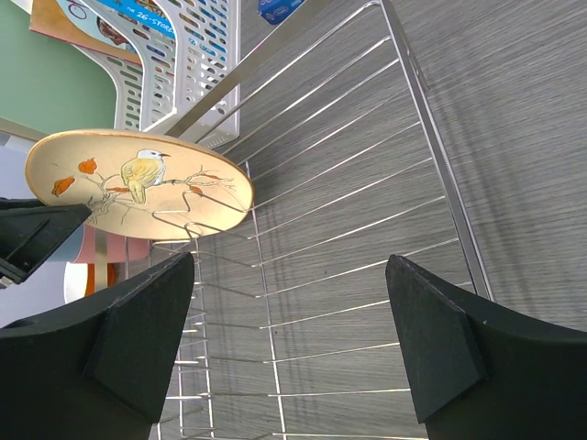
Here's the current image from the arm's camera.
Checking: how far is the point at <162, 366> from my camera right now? 11.6 cm
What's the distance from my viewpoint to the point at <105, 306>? 8.7 cm
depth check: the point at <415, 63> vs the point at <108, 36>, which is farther the point at <108, 36>
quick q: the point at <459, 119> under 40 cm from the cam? yep
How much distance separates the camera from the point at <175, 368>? 47.0 cm
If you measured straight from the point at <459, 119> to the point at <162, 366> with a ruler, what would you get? 25.4 cm
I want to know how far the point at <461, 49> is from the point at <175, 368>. 47.6 cm
